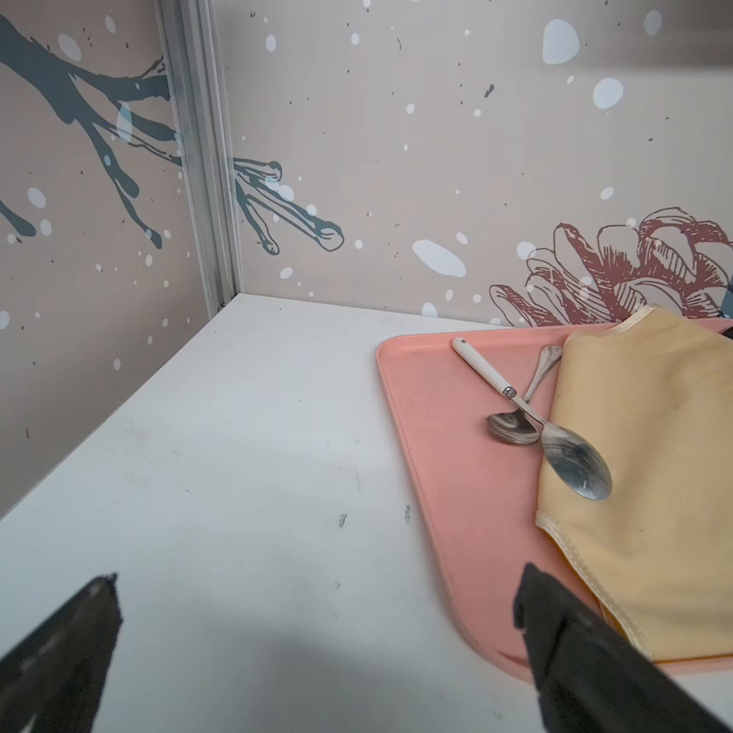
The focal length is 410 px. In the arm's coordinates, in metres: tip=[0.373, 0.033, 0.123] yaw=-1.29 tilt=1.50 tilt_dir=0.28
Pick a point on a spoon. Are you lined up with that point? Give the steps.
Spoon: at (580, 466)
Going straight down, the gripper lands: below the image
Offset right in the image: about 0.163 m
Offset up in the image: about 0.135 m
Image right, in the arm's axes = (cos(yaw), sin(yaw)) = (cos(-1.29), sin(-1.29)) = (0.277, -0.961)
Image up, in the arm's axes = (-sin(yaw), cos(yaw)) = (0.961, 0.277)
Move = offset right * image right + offset up * image up = 0.163 * (0.277, -0.961) + 0.135 * (0.961, 0.277) = (0.175, -0.119) m
Target = tip + move = (0.373, 0.033) + (0.175, -0.119) = (0.548, -0.086) m
Length of the move = sqrt(0.175^2 + (-0.119)^2) = 0.212 m
Lined up (within 0.02 m)? 0.212 >= 0.02, so no
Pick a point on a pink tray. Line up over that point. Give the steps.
Pink tray: at (474, 477)
Going straight down, the gripper lands: below the image
Offset right in the image: about 0.097 m
Offset up in the image: about 0.138 m
Image right, in the arm's axes = (cos(yaw), sin(yaw)) = (cos(-1.29), sin(-1.29)) = (0.277, -0.961)
Image up, in the arm's axes = (-sin(yaw), cos(yaw)) = (0.961, 0.277)
Move = offset right * image right + offset up * image up = 0.097 * (0.277, -0.961) + 0.138 * (0.961, 0.277) = (0.159, -0.055) m
Target = tip + move = (0.373, 0.033) + (0.159, -0.055) = (0.532, -0.022) m
Length of the move = sqrt(0.159^2 + (-0.055)^2) = 0.168 m
Lined up to begin with (within 0.02 m)? 0.168 >= 0.02, so no
